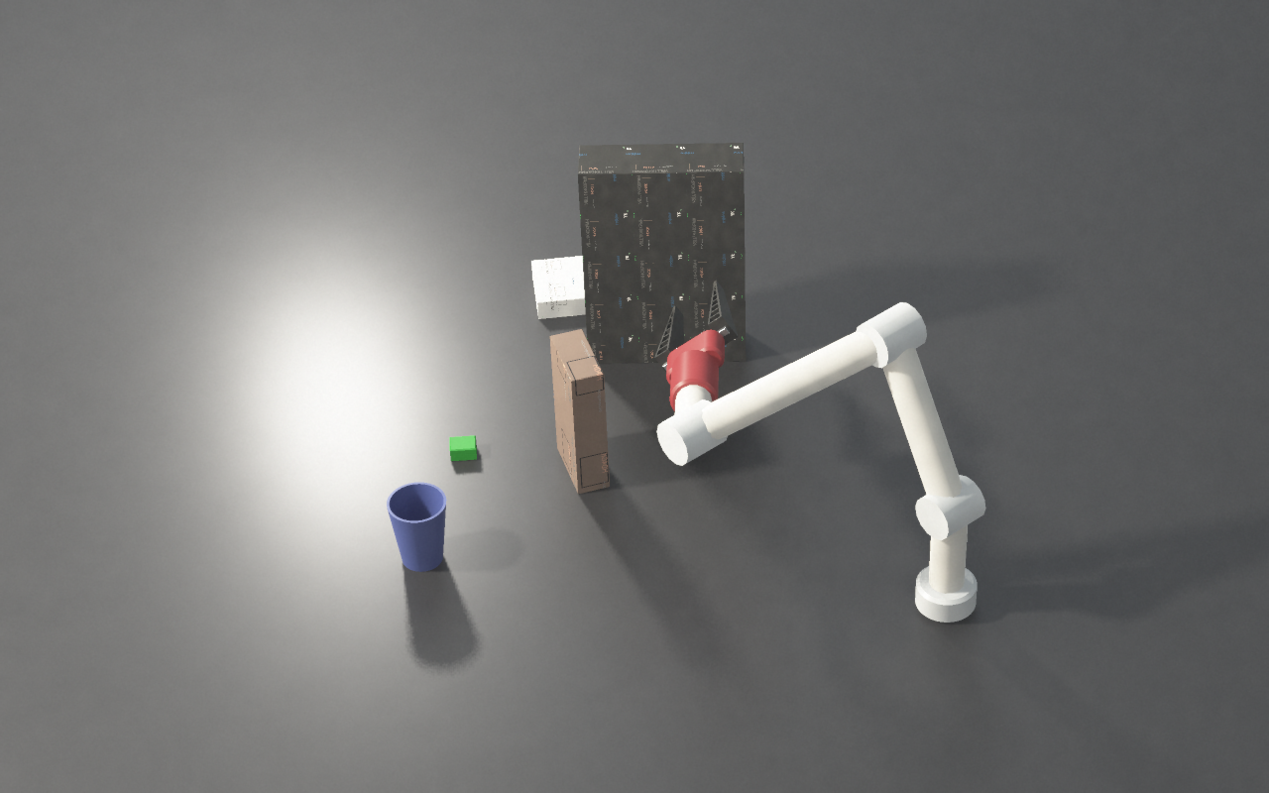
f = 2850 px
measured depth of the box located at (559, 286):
362 cm
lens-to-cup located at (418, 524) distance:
321 cm
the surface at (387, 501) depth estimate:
324 cm
